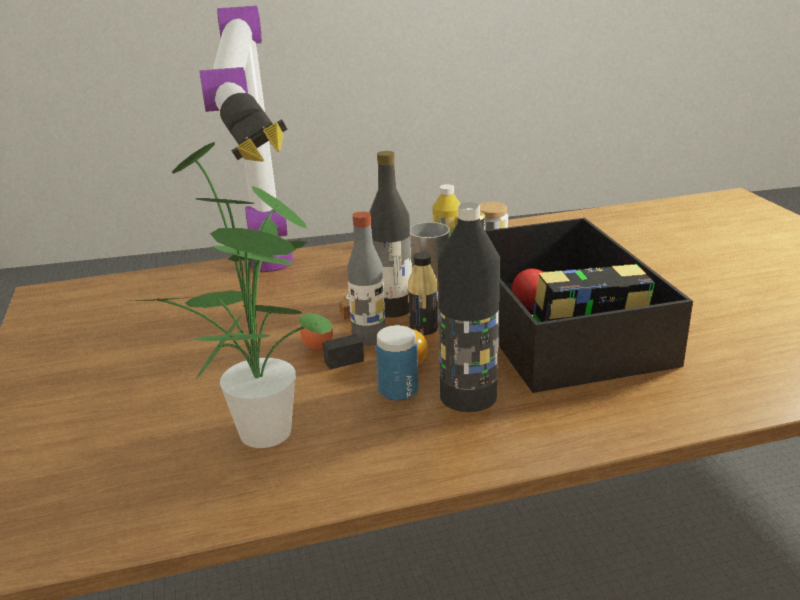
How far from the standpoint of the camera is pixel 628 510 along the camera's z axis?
6.757 feet

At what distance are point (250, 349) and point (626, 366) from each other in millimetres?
586

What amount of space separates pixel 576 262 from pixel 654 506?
854 mm

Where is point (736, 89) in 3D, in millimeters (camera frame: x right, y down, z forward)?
(1685, -1054, 3925)

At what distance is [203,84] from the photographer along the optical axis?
53.76 inches

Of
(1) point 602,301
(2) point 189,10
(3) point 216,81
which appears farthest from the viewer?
(2) point 189,10

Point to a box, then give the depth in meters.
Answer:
[590,292], 1.237 meters

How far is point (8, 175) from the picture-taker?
3.460m

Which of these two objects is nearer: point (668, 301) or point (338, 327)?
point (668, 301)

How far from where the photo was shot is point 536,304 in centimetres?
129.2

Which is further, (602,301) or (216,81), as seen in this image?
(216,81)

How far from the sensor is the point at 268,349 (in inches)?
53.69

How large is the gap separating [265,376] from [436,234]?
62.2cm

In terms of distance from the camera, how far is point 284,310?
1.111 metres

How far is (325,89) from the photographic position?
11.649 ft

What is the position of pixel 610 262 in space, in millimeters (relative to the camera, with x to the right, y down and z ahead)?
(389, -69, 1449)

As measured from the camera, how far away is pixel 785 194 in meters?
4.140

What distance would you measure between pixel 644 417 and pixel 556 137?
2911 mm
